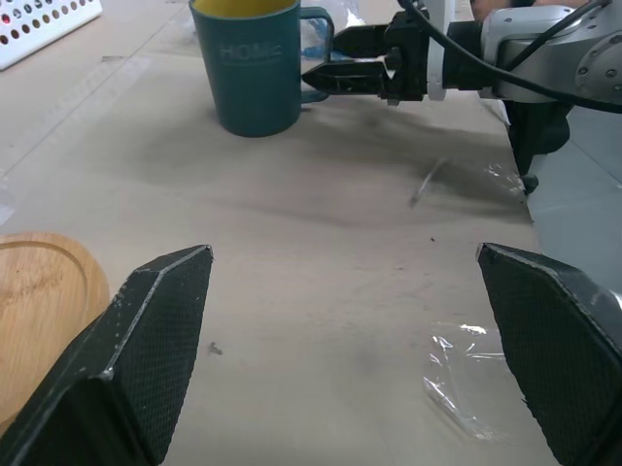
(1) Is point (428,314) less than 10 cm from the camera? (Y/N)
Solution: N
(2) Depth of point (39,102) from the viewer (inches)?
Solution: approximately 14 in
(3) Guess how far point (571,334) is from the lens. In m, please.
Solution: approximately 0.07 m
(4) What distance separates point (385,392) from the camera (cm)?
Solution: approximately 18 cm
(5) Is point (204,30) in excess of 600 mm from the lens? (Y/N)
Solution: N
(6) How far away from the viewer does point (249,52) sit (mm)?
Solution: approximately 256 mm
